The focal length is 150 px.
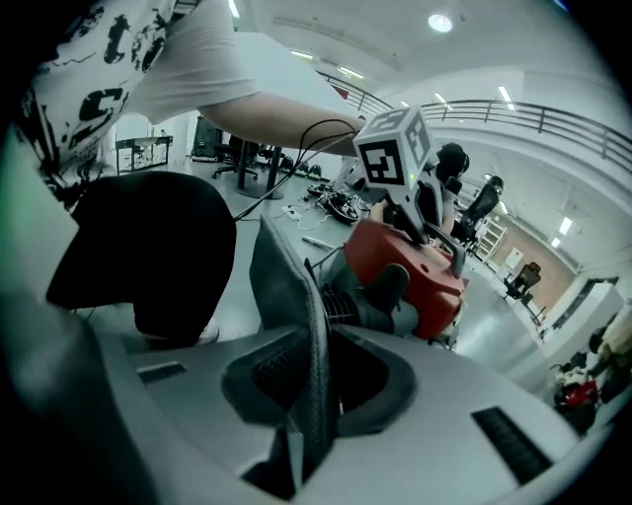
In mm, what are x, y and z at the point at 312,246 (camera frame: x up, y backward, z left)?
(36, -1003, 67)

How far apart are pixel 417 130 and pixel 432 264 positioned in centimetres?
16.9

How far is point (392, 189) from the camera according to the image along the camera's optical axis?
176 millimetres

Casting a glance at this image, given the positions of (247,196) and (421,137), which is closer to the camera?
(421,137)

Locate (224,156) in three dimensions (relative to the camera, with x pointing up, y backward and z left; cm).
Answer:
(227.7, -280.6, 233.5)

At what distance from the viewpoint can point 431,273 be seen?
0.151m

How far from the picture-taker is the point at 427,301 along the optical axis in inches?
5.78

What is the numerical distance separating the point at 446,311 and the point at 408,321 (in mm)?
55

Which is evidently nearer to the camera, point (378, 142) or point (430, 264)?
point (378, 142)

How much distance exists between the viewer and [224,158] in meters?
2.823

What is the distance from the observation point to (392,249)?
0.571ft

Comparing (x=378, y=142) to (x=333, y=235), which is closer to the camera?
(x=378, y=142)

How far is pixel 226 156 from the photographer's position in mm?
2829

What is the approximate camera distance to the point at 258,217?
3.589 ft

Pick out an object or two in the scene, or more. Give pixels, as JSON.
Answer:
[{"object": "ribbed grey fitting", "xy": [345, 309]}]

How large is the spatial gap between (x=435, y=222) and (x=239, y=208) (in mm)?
1326

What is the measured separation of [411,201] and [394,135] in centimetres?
10.9

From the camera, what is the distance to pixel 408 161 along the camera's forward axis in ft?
0.441
